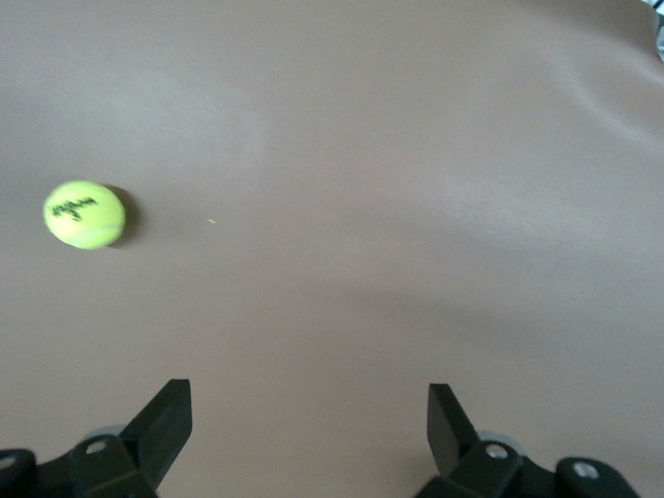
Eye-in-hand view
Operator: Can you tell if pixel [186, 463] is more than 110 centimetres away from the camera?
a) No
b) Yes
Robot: a) No
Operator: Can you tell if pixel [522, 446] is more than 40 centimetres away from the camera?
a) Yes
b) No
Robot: a) Yes
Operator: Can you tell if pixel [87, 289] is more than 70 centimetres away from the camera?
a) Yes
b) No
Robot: b) No
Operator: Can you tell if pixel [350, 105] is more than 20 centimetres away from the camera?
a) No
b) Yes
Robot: b) Yes
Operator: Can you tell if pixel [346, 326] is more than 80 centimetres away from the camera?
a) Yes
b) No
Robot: b) No
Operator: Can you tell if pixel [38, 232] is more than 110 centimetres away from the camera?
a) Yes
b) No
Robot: b) No
